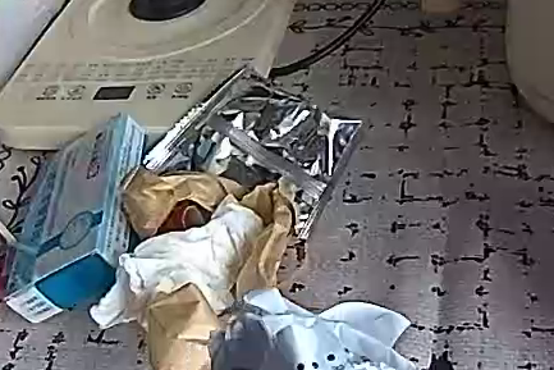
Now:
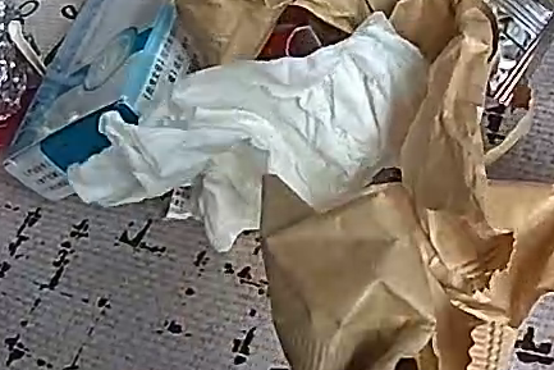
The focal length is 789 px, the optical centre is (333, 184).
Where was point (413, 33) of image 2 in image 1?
[254, 208]
